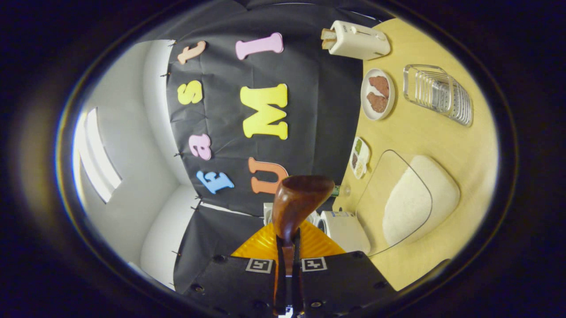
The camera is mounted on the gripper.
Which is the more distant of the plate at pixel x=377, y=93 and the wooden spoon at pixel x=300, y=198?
the plate
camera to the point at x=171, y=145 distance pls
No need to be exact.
1084 mm
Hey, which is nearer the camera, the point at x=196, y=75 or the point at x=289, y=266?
the point at x=289, y=266
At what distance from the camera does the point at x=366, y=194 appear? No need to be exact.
480 mm
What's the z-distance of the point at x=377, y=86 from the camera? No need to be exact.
342 mm
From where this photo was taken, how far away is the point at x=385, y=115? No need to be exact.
329 mm
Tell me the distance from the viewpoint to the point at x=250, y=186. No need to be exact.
1039 mm
